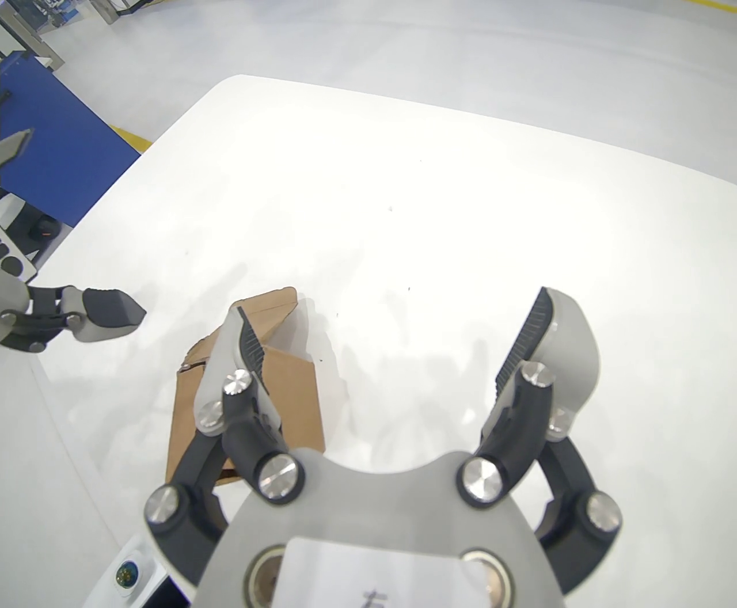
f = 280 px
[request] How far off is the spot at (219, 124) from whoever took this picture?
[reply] 482 millimetres
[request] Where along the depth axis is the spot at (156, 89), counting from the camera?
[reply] 2126 millimetres
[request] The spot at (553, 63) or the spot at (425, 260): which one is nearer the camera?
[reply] the spot at (425, 260)
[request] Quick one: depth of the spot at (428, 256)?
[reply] 290 millimetres
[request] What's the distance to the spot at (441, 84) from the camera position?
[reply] 1414 millimetres
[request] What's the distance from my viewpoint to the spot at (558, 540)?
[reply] 60 millimetres
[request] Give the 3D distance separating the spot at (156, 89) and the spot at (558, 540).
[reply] 3324 millimetres
